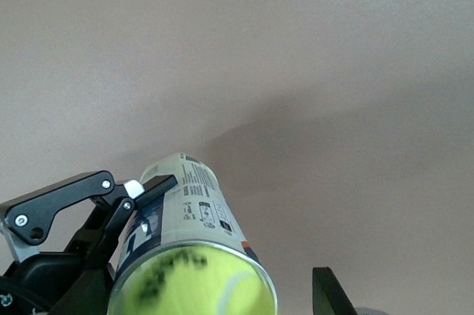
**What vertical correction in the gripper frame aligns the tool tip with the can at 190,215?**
Shift 2.5 centimeters up.

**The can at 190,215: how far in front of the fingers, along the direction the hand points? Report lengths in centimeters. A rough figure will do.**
That'd be 1 centimeter.

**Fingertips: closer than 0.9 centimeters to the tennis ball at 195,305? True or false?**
False.

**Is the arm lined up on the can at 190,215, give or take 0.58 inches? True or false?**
False.

